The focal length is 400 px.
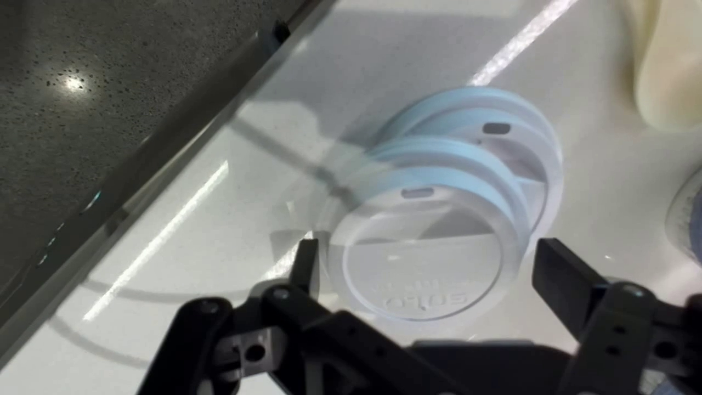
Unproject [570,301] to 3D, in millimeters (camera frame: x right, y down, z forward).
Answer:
(72, 34, 134)

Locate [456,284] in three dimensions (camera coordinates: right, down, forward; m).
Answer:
(0.040, 0.033, 0.158)

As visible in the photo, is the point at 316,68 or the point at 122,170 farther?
the point at 122,170

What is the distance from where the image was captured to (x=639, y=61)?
0.503ft

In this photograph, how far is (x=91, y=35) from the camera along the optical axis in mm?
881

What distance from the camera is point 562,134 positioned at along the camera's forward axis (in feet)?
0.57

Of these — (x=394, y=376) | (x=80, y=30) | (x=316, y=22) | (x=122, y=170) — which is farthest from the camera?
(x=80, y=30)

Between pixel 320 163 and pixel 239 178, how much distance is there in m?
0.03

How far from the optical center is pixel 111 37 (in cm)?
88.7

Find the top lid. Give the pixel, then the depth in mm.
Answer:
(419, 290), 160 mm

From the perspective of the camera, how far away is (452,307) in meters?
0.16

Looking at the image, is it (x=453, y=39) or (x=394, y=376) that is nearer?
(x=394, y=376)

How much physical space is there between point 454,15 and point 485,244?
0.08 m

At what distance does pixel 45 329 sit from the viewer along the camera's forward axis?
0.17 metres

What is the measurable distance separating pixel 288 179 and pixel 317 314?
7.3cm

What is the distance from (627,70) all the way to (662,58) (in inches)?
0.64

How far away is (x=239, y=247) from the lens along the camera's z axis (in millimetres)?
173

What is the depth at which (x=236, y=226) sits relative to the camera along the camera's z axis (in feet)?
0.55
